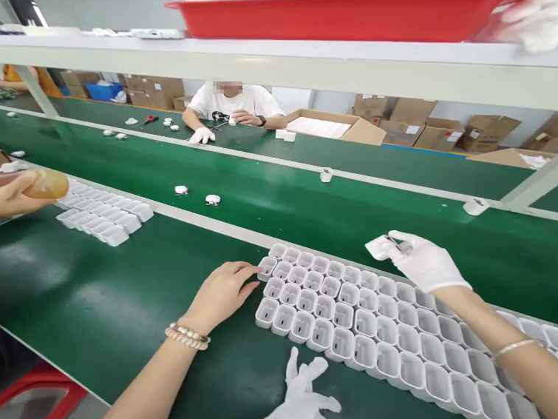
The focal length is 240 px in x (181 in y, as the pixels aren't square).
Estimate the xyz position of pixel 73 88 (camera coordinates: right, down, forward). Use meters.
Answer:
(-4.739, -3.685, 4.667)

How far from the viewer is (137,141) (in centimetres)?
99.4

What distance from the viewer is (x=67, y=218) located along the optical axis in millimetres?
506

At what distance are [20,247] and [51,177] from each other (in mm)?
335

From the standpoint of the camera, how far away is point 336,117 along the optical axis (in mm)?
1540

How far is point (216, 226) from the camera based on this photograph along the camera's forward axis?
0.550 meters

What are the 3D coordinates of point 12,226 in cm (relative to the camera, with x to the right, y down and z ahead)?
(-67.0, 5.9, 52.6)

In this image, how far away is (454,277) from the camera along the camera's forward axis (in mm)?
360

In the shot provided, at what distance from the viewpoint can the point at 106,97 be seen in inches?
176.03

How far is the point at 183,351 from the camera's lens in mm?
300

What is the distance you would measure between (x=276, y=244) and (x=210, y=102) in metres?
1.136

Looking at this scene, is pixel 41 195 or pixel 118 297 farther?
pixel 118 297

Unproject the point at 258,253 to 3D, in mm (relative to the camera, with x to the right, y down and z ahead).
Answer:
(-47, 125, 514)

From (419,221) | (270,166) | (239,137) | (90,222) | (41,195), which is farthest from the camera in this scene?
(239,137)

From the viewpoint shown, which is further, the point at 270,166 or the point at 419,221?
the point at 270,166

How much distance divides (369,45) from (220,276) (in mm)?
425

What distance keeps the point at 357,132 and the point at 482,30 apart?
1.136 meters

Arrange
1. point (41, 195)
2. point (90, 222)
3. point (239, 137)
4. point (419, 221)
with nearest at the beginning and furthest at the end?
point (41, 195) < point (90, 222) < point (419, 221) < point (239, 137)

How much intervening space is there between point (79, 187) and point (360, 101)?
9.634 feet

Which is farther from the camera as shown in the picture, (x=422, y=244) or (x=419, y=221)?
(x=419, y=221)

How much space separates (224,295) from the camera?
0.345 m

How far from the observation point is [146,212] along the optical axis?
21.86 inches

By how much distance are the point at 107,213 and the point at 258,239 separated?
0.373m
